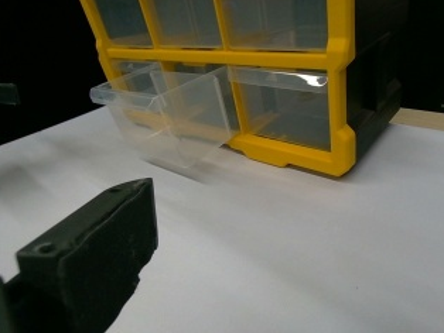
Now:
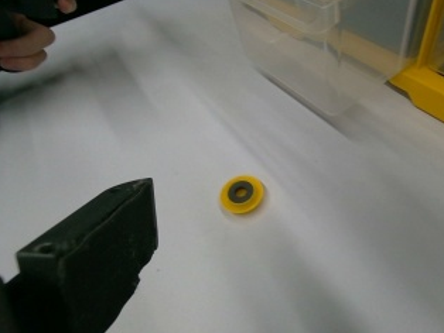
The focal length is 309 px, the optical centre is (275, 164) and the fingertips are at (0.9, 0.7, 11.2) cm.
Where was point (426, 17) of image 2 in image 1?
[234, 107]
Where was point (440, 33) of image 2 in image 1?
[248, 114]
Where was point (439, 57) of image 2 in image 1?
[254, 127]
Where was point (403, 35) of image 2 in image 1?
[224, 118]
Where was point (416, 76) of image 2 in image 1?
[243, 139]
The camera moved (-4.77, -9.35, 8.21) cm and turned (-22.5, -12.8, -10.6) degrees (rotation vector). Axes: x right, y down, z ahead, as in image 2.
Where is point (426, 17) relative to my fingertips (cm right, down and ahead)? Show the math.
Same point in image 1: (234, 107)
Lens distortion: small
With the camera's turn undone = (234, 107) rotated by (22.5, 12.8, 10.6) degrees = (329, -37)
Disparity in x = 329 − 426 = -97 px
Pixels from centre = 329 − 275 = 54 px
Depth = (focal length × move right − pixels from centre × move ahead) ÷ disparity = (309 × (-4.77) − 54 × 8.21) ÷ (-97) = (-1473.93 − 443.34) ÷ (-97) = -1917.27 ÷ (-97) = 19.8 cm
Right of the camera = (x − centre x) × depth ÷ focal length = (426 − 275) × 19.8 ÷ 309 = 9.7 cm
Down from the camera = (y − centre y) × depth ÷ focal length = (17 − 164) × 19.8 ÷ 309 = -9.4 cm
Offset = (right, down, depth) − fingertips = (9.7, -9.4, 19.8) − (0.9, 0.7, 11.2) = (8.8, -10.1, 8.6) cm
Is that point where the fingertips would close? no
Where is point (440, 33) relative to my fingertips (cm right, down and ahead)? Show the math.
Same point in image 1: (248, 114)
Lens distortion: small
With the camera's turn undone = (248, 114) rotated by (22.5, 12.8, 10.6) degrees = (343, -26)
Disparity in x = 343 − 440 = -97 px
Pixels from centre = 343 − 275 = 68 px
Depth = (focal length × move right − pixels from centre × move ahead) ÷ disparity = (309 × (-4.77) − 68 × 8.21) ÷ (-97) = (-1473.93 − 558.28) ÷ (-97) = -2032.21 ÷ (-97) = 21.0 cm
Right of the camera ≈ 11.4 cm
Down from the camera ≈ -9.0 cm
Offset = (right, down, depth) − fingertips = (11.4, -9.0, 21.0) − (0.9, 0.7, 11.2) = (10.5, -9.7, 9.8) cm
Is that point where the fingertips would close? no
